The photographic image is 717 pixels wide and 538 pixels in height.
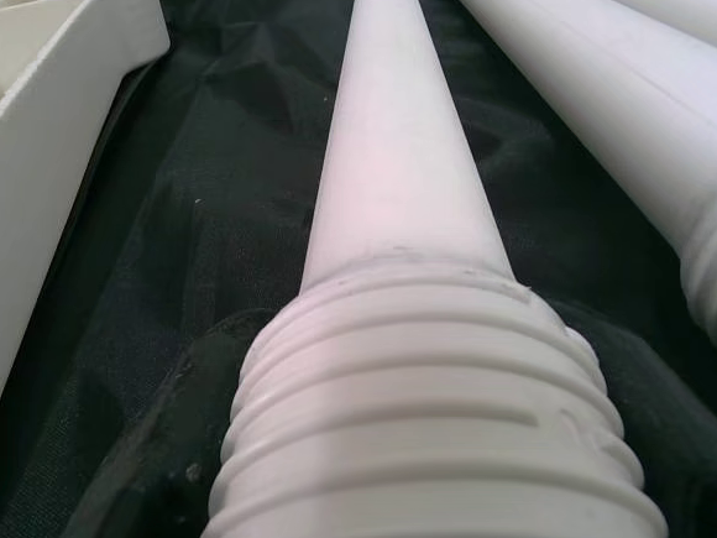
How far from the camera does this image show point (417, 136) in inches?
4.15

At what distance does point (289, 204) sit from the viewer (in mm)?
165

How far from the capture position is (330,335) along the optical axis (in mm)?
63

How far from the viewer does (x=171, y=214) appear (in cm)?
16.7

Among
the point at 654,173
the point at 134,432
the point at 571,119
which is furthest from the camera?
the point at 571,119

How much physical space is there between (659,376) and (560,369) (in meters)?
0.013

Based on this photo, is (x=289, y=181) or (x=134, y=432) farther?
(x=289, y=181)

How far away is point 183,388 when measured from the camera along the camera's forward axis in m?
0.064

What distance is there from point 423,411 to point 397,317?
1.2 cm

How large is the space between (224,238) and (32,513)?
0.084 metres

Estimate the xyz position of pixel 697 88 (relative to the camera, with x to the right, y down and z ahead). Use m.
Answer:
(0.073, -0.039, 0.108)

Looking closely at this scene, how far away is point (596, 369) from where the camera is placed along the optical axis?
0.218 feet

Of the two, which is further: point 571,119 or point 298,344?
point 571,119

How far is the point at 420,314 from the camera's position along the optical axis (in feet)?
0.214

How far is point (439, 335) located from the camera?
65mm

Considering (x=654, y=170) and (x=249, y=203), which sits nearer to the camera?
(x=654, y=170)

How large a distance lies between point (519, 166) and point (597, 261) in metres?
0.050

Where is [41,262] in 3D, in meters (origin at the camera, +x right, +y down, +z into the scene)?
(-0.090, -0.002, 0.140)

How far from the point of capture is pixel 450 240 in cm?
7.9

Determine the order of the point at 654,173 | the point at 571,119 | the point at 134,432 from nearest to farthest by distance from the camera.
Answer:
the point at 134,432, the point at 654,173, the point at 571,119

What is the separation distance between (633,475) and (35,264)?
0.484 ft

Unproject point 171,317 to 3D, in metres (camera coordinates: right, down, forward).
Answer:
(-0.050, 0.013, 0.133)

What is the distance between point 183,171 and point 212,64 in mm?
107
